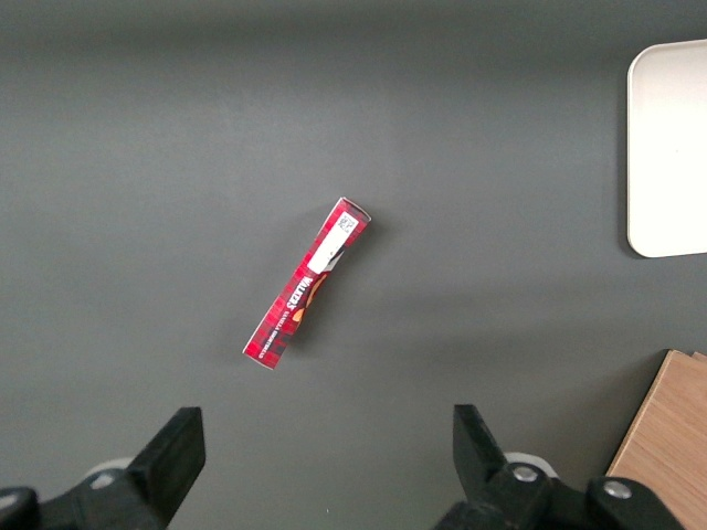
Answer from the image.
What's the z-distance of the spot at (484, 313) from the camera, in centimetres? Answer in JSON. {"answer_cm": 57.8}
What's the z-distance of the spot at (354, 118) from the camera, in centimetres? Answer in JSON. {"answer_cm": 53.3}
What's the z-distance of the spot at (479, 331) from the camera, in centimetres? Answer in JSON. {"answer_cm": 58.2}
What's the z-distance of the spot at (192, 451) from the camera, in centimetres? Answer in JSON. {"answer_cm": 13.1}
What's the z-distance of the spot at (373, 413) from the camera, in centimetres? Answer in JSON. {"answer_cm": 60.2}
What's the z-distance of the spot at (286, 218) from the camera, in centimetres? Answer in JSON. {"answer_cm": 55.2}
